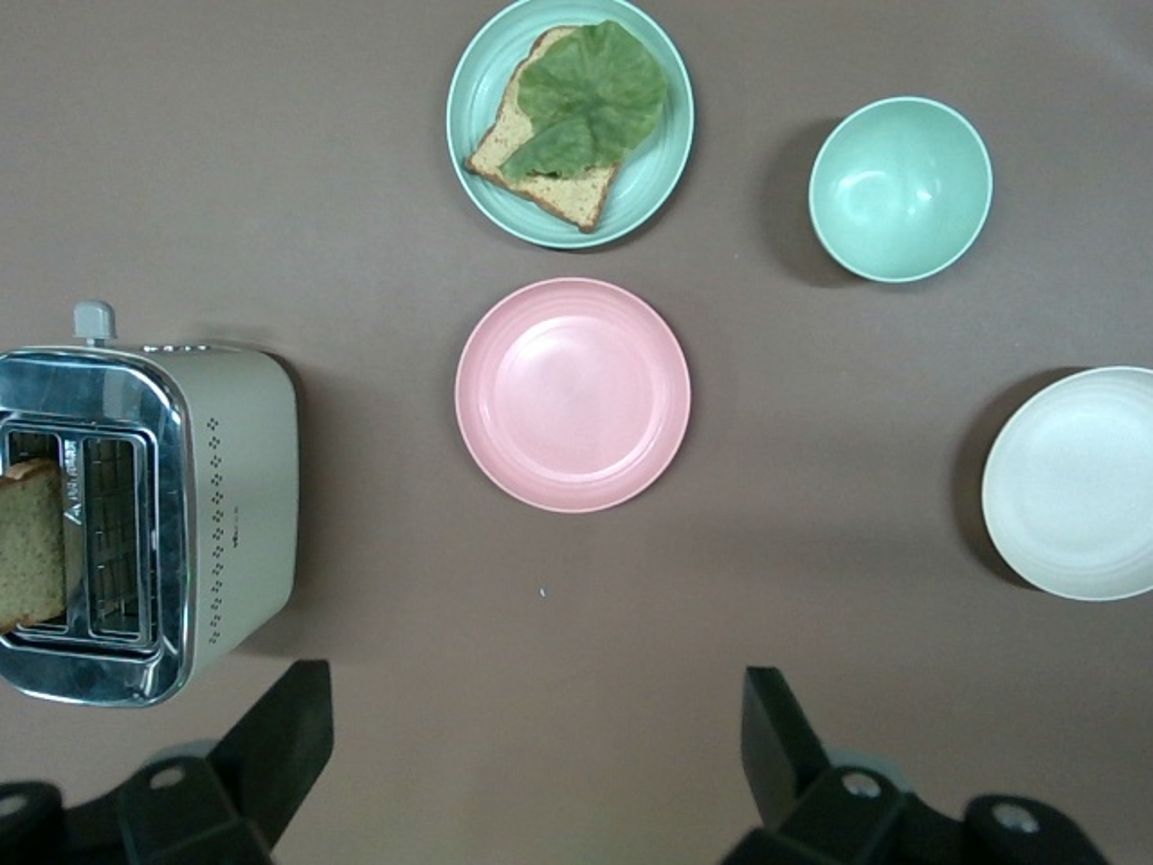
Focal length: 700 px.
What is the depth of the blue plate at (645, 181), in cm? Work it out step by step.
Actual size ~ 19.8 cm
Opposite edges: (447, 124), (692, 124)
Apparent size = 692 - 447 = 245 px
Depth = focal length * actual size / apparent size = 700 * 19.8 / 245 = 56.6 cm
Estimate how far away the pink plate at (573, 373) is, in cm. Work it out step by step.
Actual size ~ 20.0 cm
Opposite edges: (572, 278), (572, 512)
Apparent size = 512 - 278 = 234 px
Depth = focal length * actual size / apparent size = 700 * 20.0 / 234 = 59.8 cm
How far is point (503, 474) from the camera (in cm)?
60.8
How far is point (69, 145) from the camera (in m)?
0.601
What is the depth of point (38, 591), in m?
0.472
